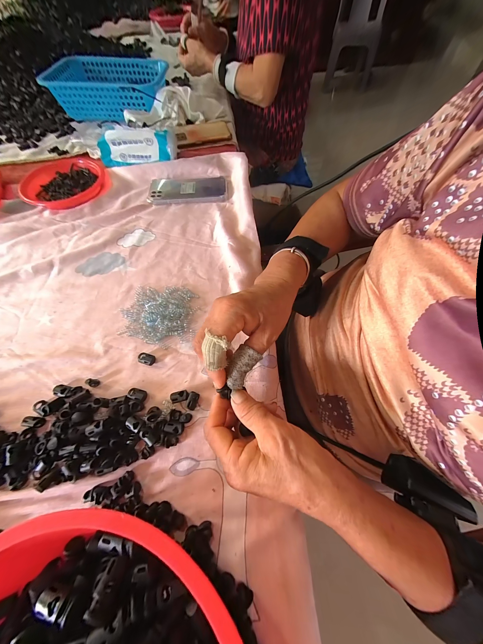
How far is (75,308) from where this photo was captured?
12.65 inches

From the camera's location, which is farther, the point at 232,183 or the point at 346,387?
the point at 232,183

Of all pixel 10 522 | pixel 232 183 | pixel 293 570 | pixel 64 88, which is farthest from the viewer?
pixel 64 88

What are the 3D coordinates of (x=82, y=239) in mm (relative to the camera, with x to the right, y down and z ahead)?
(-293, -151, 383)

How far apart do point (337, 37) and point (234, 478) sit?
8.444ft

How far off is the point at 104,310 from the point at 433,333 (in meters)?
0.394

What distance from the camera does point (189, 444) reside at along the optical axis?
0.235 meters

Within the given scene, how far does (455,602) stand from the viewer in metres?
0.131

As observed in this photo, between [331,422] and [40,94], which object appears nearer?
[331,422]

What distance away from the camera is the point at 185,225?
15.64 inches

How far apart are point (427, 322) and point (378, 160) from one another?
21.4 cm

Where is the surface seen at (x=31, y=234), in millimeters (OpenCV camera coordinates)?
(-389, -162, 388)

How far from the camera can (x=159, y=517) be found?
202mm

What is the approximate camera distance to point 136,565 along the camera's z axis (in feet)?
0.481

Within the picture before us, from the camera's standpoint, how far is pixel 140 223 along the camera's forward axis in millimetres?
401

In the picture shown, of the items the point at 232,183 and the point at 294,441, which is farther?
the point at 232,183

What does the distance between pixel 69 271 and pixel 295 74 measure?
33.22 inches

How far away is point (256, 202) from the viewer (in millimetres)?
888

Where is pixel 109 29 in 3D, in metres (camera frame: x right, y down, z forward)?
(-0.819, -1.820, 1.299)

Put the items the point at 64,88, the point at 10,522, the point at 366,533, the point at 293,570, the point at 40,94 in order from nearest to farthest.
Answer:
1. the point at 366,533
2. the point at 293,570
3. the point at 10,522
4. the point at 64,88
5. the point at 40,94

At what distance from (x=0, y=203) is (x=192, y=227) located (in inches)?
15.82

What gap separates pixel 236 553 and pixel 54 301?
40.4 cm

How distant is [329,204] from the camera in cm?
29.7
